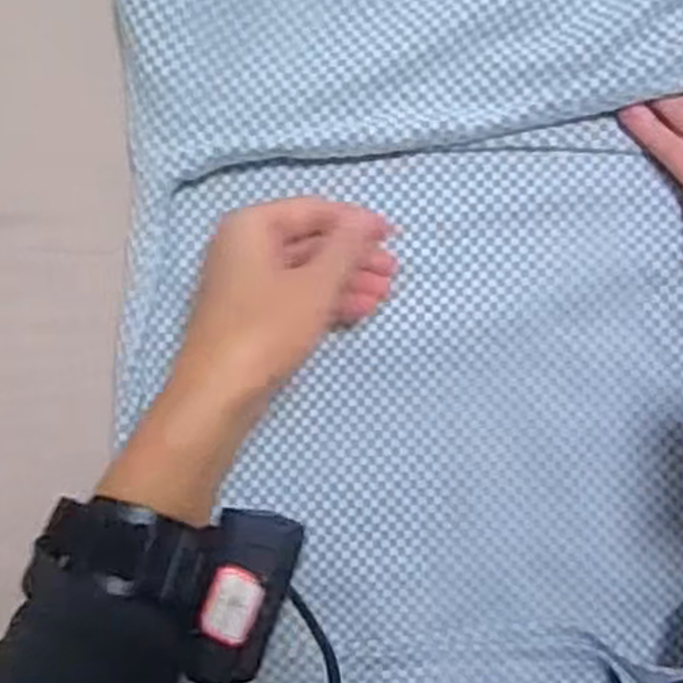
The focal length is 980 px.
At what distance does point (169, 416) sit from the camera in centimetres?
39.9

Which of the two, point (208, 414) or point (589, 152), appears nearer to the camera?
point (208, 414)

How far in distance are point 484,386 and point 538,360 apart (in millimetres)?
31

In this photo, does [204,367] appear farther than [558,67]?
No

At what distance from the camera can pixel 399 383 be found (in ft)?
1.701

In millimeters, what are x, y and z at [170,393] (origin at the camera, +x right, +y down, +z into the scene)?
(-71, 21, 405)

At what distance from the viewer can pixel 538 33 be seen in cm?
50.5

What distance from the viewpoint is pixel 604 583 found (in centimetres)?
51.0

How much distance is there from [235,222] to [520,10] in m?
0.193

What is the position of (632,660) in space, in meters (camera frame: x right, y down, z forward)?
(0.150, 0.165, 0.505)

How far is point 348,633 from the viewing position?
0.508 m

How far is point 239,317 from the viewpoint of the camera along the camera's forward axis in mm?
417

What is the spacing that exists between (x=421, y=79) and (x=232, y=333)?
18.5 centimetres

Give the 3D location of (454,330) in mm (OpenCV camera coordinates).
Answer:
(59, -6, 516)

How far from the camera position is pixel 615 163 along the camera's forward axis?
20.13 inches

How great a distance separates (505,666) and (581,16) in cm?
33.7

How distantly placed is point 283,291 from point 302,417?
10.8cm

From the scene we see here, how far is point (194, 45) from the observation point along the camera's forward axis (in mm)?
504

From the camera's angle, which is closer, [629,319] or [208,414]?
[208,414]

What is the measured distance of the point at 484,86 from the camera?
505 mm

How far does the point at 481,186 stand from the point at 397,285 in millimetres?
68
